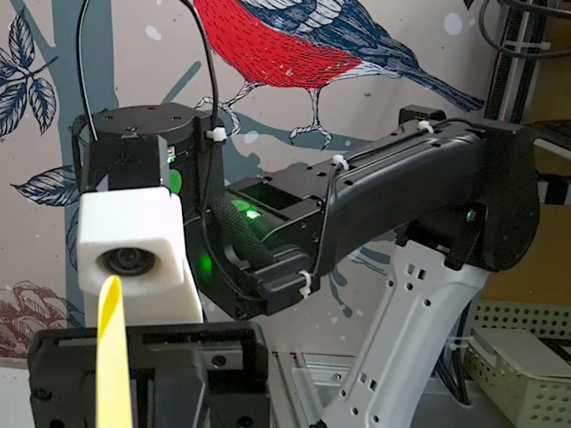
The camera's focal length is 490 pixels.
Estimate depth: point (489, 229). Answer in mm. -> 475 mm
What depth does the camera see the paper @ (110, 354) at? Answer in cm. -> 10.5 cm
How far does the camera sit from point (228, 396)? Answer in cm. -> 21.6 cm
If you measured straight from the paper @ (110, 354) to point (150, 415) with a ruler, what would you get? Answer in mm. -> 90 mm
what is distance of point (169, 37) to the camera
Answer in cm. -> 66.3 cm
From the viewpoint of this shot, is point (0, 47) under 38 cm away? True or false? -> False
